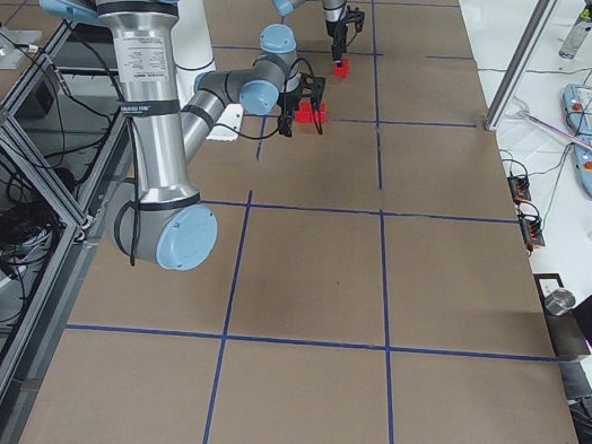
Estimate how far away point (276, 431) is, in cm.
90.6
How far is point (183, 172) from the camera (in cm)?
69.6
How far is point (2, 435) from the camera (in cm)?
166.2
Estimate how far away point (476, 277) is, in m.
1.117
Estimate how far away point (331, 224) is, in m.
1.213
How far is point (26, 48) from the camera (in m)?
1.728
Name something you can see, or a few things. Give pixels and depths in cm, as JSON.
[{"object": "metal cup", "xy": [557, 301], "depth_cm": 108.6}, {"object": "plastic bottle", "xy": [589, 16], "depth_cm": 172.1}]
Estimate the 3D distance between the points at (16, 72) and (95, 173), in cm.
70.0
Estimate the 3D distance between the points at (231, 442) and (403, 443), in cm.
36.9
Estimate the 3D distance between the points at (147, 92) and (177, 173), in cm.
13.3
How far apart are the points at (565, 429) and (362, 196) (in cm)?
75.3
